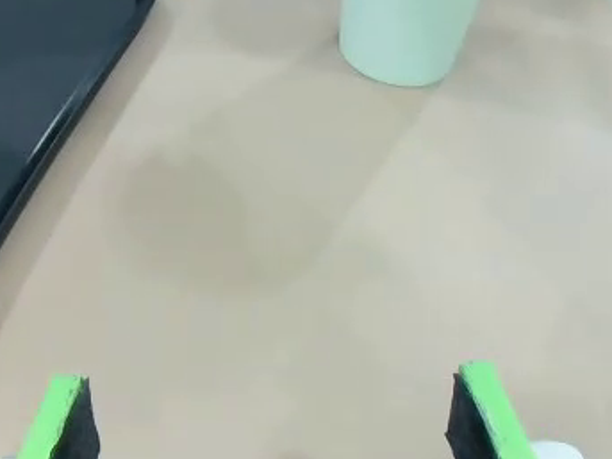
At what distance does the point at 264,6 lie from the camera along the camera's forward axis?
1.222 feet

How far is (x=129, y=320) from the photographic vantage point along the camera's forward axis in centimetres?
23.6

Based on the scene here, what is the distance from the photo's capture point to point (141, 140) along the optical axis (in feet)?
0.967

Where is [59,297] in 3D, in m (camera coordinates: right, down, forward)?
(-0.095, 0.027, 0.238)

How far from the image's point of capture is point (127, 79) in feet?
1.053

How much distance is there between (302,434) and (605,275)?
0.156m

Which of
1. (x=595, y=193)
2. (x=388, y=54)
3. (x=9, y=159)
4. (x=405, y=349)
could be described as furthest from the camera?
(x=388, y=54)

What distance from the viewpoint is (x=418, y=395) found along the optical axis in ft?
0.753

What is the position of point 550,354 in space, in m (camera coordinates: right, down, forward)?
(0.099, 0.050, 0.245)

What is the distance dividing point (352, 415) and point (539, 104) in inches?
8.43

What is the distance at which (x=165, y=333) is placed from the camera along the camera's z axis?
0.234 meters

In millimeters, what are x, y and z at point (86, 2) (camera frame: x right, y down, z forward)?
(-131, -136, 356)

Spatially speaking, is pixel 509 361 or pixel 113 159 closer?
pixel 509 361

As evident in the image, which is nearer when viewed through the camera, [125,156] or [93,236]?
[93,236]

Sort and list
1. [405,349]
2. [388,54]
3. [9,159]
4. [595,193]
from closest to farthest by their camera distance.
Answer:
[405,349], [9,159], [595,193], [388,54]

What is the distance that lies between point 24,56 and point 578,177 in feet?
0.988

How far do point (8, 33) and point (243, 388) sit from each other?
0.251m

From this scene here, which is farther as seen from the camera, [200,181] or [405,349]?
[200,181]

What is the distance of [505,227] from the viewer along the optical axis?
0.284 metres

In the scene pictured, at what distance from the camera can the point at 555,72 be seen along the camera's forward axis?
1.194 ft

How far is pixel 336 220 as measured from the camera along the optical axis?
27.6cm

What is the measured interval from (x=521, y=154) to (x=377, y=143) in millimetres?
76

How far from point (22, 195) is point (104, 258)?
0.152 feet
